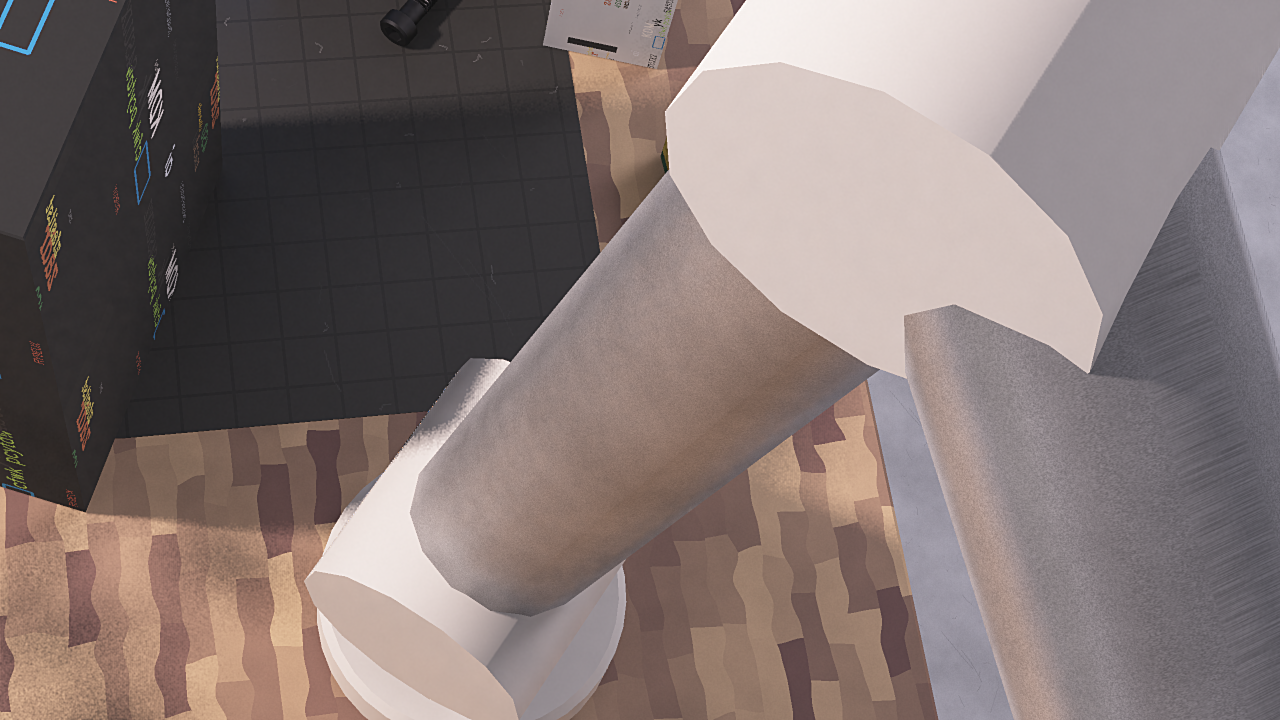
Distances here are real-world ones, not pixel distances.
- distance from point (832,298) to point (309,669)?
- 590 millimetres.
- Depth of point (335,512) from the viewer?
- 1099 millimetres.
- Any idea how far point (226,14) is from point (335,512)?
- 277 millimetres.
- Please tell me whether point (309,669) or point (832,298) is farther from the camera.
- Point (309,669).
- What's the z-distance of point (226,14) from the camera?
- 1194 millimetres.
